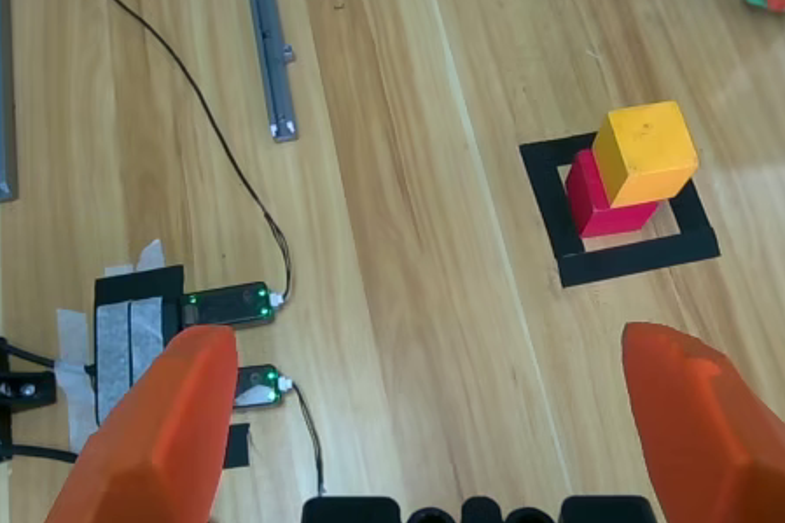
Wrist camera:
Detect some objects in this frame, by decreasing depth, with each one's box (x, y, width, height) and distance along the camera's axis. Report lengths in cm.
black square frame: [519, 133, 201, 156], 44.8 cm
red cube: [566, 149, 93, 89], 40.1 cm
yellow cube: [594, 101, 104, 107], 35.6 cm

